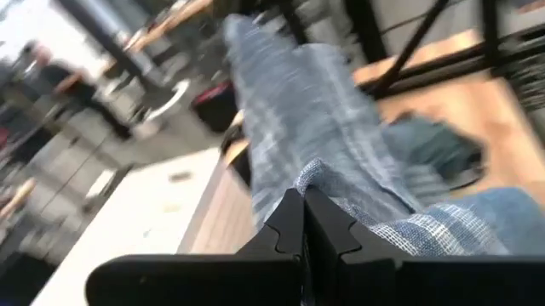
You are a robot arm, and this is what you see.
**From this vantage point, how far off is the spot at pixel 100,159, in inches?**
127 in.

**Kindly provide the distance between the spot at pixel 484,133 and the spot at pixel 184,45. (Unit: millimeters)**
3048 mm.

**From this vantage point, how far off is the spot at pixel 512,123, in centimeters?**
47 cm.

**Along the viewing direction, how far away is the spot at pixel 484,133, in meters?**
0.49 m.

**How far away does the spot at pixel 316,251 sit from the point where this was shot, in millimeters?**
79 mm.

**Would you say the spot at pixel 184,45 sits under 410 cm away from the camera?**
Yes.

